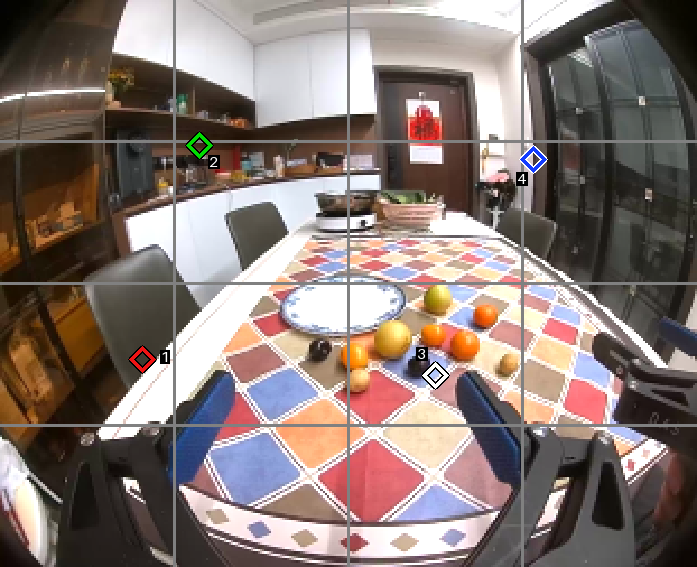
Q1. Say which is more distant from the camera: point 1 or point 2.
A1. Farther: point 2

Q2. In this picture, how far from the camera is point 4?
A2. That's 149.2 centimetres.

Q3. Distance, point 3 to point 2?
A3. About 212.2 centimetres, straight-line.

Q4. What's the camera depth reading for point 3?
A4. Somewhere near 30.2 centimetres.

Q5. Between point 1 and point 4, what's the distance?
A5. About 258.0 centimetres.

